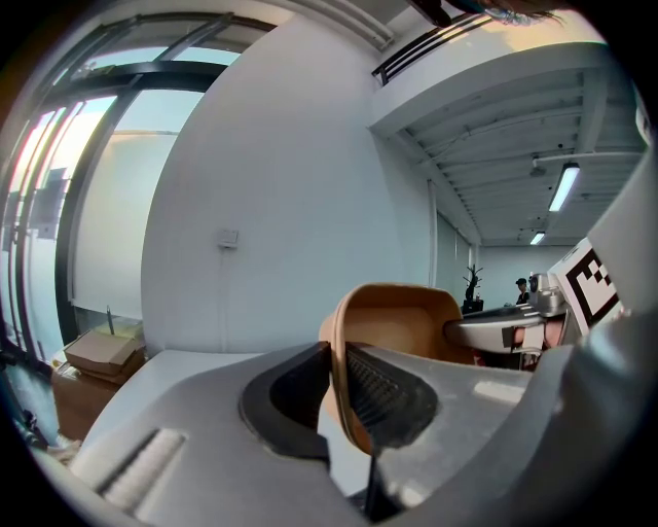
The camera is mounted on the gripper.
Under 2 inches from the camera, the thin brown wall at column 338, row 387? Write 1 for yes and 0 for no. 0
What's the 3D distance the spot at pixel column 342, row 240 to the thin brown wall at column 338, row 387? About 33.2 inches, straight-line.
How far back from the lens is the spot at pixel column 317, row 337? Estimated at 31.9 inches.
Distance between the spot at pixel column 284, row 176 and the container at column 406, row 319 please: 31.4 inches or so.
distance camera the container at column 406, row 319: Roughly 6.2 inches.
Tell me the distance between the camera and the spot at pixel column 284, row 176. The spot at pixel column 284, row 176 sits about 27.1 inches away.
